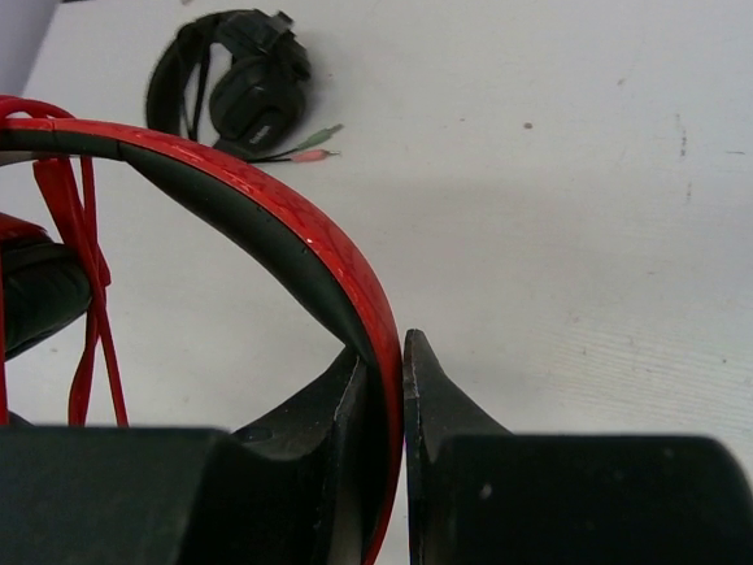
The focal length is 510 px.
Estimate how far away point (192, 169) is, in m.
0.111
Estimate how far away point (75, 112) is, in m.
0.635
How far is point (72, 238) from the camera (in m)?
0.138
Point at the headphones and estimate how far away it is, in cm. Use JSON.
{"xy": [259, 100], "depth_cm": 43.4}
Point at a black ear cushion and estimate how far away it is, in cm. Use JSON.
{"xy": [47, 292], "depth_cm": 12.8}
